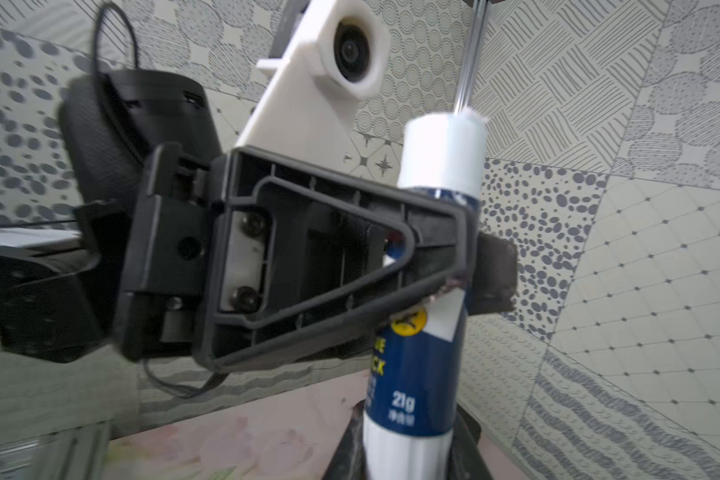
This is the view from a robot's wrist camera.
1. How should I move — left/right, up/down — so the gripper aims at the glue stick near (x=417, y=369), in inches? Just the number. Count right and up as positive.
[+0.1, +1.4]
